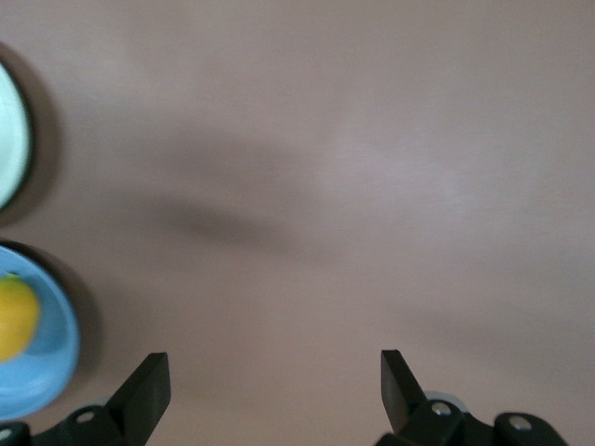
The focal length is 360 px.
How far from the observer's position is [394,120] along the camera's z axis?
35.5 centimetres

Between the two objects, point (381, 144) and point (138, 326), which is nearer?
point (381, 144)

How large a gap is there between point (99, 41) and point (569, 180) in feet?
1.604

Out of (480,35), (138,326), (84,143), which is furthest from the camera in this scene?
(138,326)

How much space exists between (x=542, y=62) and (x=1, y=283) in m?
0.564

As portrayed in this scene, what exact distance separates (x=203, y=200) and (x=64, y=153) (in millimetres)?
149

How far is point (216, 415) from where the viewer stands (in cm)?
41.5

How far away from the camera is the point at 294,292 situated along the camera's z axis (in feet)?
1.273

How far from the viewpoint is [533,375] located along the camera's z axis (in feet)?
1.316

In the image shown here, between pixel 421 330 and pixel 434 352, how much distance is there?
31 mm

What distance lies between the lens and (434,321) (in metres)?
0.391

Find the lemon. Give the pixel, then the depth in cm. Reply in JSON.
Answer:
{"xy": [14, 319], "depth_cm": 33.6}

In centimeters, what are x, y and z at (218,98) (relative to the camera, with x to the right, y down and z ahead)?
(-8.1, -12.4, 35.4)

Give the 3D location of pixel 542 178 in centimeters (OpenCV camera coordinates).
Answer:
(24.7, -4.7, 36.3)

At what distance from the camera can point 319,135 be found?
35.9cm

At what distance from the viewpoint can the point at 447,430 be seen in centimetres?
9.4

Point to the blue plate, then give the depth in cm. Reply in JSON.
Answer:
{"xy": [51, 367], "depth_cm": 38.5}

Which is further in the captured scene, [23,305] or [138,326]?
[138,326]

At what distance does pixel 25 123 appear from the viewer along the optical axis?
34.8cm
